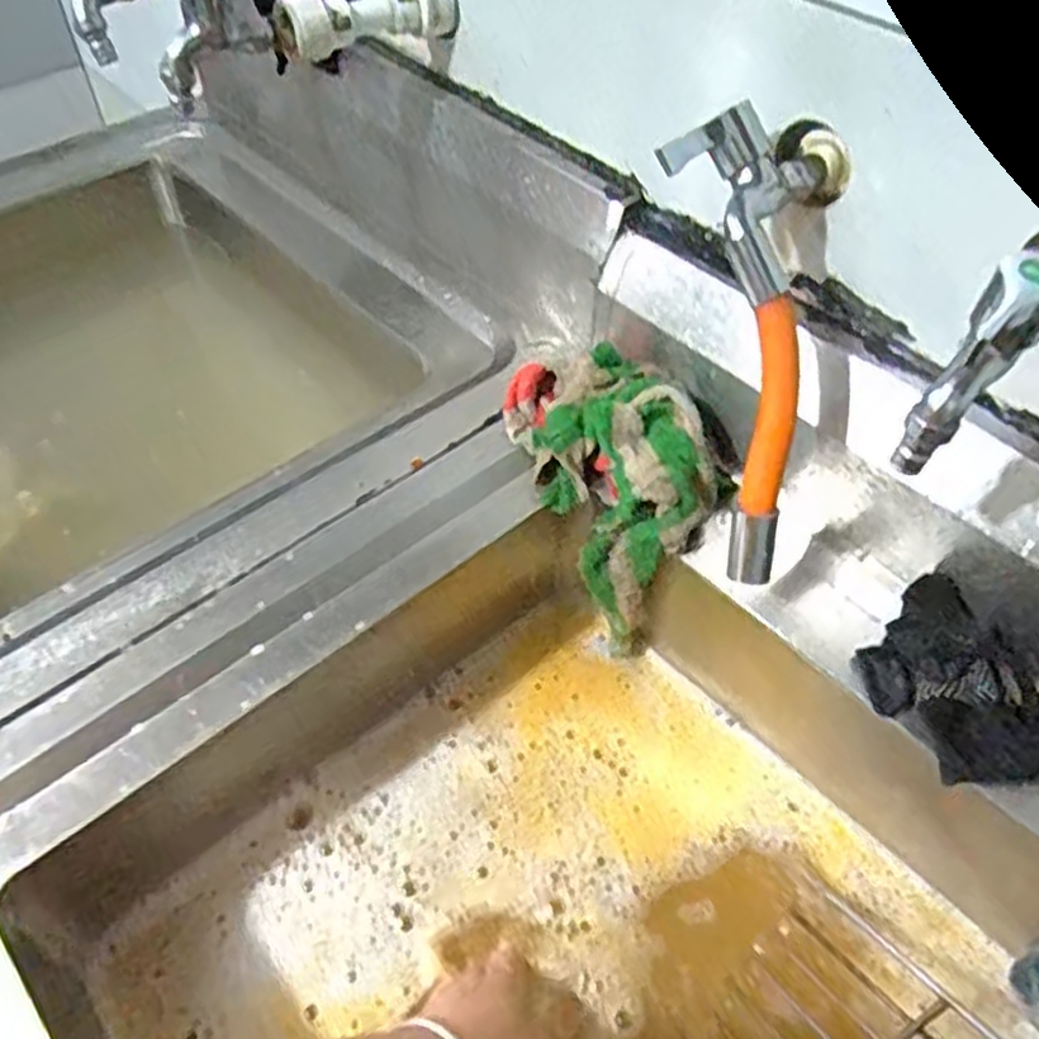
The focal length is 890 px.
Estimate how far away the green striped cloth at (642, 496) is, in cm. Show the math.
Opposite edges: (509, 382), (638, 647)
Real size: about 20.8 cm
Size in pixels = sqrt((638 - 509)^2 + (647 - 382)^2) = 295 px
Distance from the camera = focal length * real size / size in pixels = 890 * 20.8 / 295 = 62.8 cm
